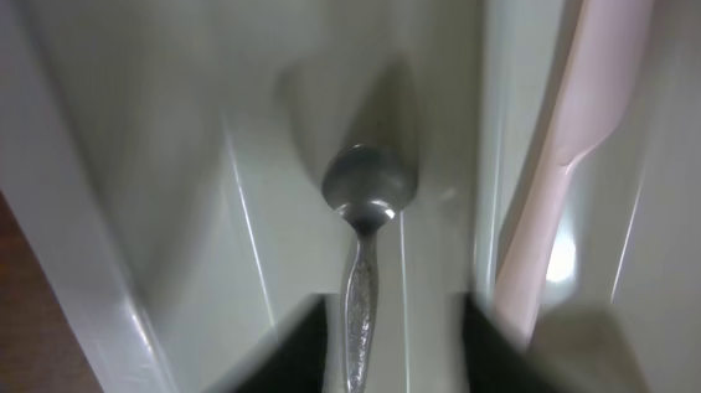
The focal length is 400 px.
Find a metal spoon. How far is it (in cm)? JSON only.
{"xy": [367, 181], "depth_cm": 12.1}
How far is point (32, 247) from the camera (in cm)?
13.3
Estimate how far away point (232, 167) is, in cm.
12.9
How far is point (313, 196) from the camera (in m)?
0.135
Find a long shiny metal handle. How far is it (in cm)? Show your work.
Position in the image: (362, 279)
Edge pixels: (344, 313), (375, 313)
Size in pixels = 375 − 344 = 31 px
Actual size ≈ 1.2 cm
Distance = focal length × actual size ÷ size in pixels = 400 × 1.2 ÷ 31 = 15.5 cm
